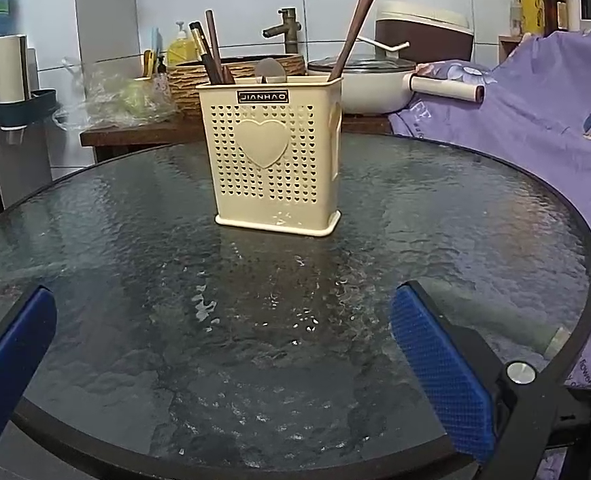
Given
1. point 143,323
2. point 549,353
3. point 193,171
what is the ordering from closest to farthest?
point 549,353 → point 143,323 → point 193,171

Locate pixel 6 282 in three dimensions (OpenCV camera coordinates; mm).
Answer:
(-282, 55, 345)

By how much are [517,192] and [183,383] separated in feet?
1.579

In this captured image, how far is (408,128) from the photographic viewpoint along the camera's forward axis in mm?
930

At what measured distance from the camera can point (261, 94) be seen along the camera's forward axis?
38.2 centimetres

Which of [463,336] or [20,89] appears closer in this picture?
[463,336]

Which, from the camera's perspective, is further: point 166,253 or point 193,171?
point 193,171

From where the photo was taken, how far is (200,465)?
0.195m

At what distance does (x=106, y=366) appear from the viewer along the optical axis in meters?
0.261

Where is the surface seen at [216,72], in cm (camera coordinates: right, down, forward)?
(-8.5, -18.5, 43.1)

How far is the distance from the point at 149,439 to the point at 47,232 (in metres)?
0.347

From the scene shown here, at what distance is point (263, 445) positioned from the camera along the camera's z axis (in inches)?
8.37

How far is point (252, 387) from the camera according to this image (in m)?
0.253

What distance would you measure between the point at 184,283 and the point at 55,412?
0.561 ft

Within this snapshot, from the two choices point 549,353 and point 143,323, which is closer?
point 549,353

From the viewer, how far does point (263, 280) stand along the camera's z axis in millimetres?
369

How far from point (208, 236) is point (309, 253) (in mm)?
115

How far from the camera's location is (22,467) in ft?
2.565

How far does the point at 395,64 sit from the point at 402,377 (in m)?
0.855

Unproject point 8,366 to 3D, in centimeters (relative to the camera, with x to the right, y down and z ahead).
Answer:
(-6.4, 3.3, 7.8)

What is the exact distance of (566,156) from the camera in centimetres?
67.6

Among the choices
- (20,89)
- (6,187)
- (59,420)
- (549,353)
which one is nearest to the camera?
(59,420)

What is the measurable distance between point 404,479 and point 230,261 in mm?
263
